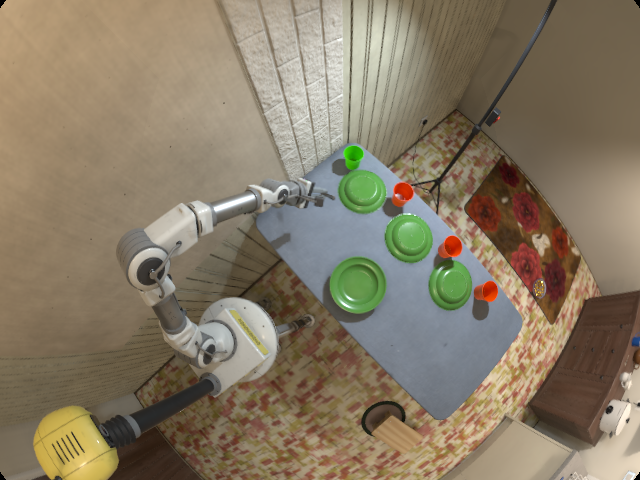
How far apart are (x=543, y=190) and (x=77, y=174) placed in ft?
10.09

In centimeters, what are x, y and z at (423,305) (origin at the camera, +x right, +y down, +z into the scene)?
(40.4, 25.6, 84.7)

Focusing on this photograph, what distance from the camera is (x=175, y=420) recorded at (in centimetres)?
139.4

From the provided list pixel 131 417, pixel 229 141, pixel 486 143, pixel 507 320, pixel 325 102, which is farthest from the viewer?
pixel 486 143

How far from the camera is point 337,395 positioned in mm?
1420

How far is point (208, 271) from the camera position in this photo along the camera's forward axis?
1.04 m

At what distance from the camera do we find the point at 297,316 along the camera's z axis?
5.195 feet

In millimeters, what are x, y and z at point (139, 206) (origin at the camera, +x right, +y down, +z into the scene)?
(-463, -86, 486)

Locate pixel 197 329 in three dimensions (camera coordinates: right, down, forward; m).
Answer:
(-0.306, 0.223, 0.512)

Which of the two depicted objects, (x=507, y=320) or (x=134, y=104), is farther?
(x=507, y=320)

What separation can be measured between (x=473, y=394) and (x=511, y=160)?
219.2 centimetres

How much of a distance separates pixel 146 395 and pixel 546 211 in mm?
4244

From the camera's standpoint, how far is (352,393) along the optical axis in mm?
1416

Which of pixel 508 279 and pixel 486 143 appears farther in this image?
pixel 486 143

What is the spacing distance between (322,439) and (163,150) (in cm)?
193.8

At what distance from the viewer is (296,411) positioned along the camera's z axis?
1.40 m

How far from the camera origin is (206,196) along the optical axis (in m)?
0.67

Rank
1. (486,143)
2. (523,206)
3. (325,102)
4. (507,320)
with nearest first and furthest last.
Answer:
(325,102), (507,320), (523,206), (486,143)

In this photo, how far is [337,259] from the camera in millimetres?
918

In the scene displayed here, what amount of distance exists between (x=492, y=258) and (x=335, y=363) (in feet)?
4.80

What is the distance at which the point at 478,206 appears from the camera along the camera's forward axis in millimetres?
1673

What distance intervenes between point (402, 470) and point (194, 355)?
1.96 meters
